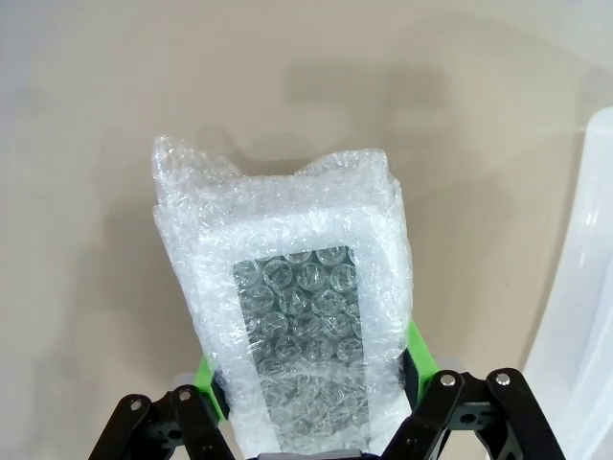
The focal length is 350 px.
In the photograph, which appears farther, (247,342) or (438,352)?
(438,352)

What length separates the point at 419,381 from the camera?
0.11 m

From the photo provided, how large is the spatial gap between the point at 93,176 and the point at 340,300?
14.8 cm

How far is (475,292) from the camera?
7.38 inches

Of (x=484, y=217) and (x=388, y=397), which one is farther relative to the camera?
(x=484, y=217)

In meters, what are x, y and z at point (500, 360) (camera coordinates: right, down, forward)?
(0.130, 0.085, 0.202)

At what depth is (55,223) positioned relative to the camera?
0.17 m

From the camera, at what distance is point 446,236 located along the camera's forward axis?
17.8 centimetres

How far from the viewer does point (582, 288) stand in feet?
0.61

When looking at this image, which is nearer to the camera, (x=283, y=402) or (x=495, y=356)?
(x=283, y=402)

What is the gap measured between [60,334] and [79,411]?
76 millimetres

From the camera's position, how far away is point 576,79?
0.15 metres

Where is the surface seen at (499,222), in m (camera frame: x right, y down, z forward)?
(0.107, -0.007, 0.176)

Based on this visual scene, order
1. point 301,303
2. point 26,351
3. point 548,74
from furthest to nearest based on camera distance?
point 26,351 > point 548,74 > point 301,303

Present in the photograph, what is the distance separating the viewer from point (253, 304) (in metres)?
0.11

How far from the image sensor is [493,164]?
0.549ft

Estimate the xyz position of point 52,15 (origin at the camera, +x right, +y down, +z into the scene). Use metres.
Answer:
(-0.154, -0.132, 0.135)

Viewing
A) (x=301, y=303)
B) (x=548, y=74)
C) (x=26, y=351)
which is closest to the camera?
(x=301, y=303)

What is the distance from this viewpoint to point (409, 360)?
11.9 cm

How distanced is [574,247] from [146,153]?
25.7 cm

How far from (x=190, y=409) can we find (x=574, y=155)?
0.777 ft

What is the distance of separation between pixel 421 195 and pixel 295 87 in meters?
0.08

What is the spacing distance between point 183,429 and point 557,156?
0.745 feet
